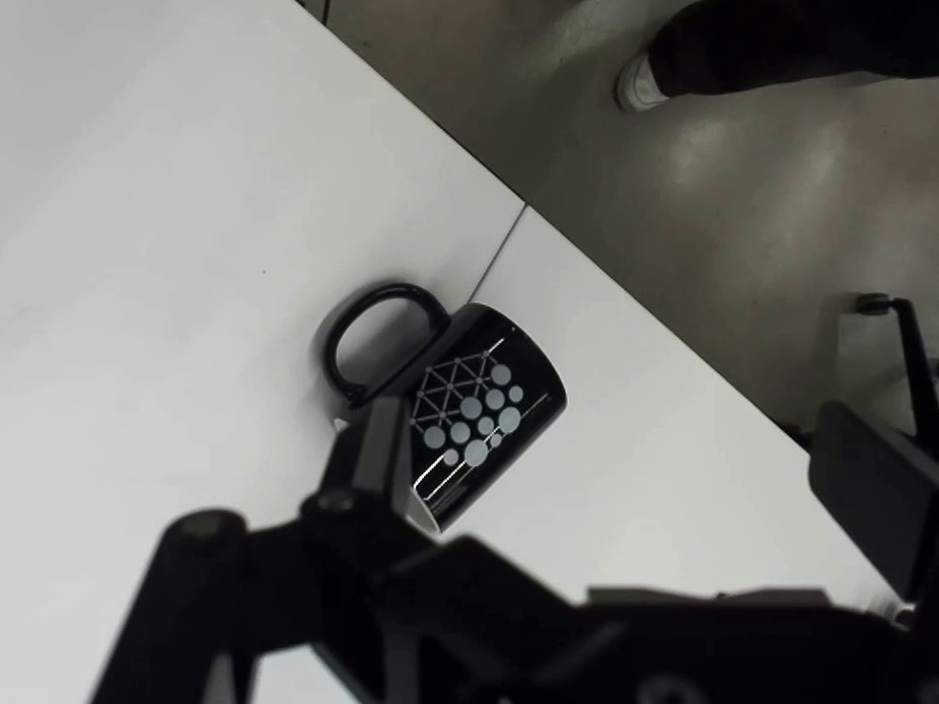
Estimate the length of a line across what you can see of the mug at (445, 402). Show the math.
Physical span ≈ 12.3 cm
Edges: (350, 305), (507, 466)
Apparent span = √((507 - 350)² + (466 - 305)²) = 225 px
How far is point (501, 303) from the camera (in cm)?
46.1
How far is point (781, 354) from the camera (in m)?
1.761
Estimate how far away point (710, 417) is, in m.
0.560
